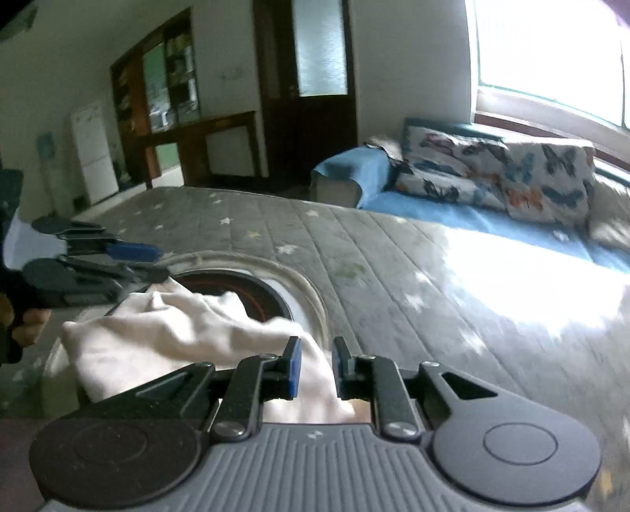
Need depth of the table at <374, 252> from the camera. Answer in m. A rough figure will do. Leave out the unit.
Answer:
0.4
If I'm looking through this camera, how far away is the surface at <87, 157>? Answer in m. A rough figure will do. Leave out the unit.
Answer:
2.7
Tell me how far it is between the surface at <281, 118> and the table at <374, 252>. Answer in m. A rough figure will do. Leave out the unit.
Answer:
2.4
The surface at <179, 223> — depth? Answer in m. A rough figure will do. Leave out the unit.
Answer:
0.5
Find the depth of the surface at <402, 154>. Answer in m. A rough figure will do. Leave out the unit.
Answer:
1.5
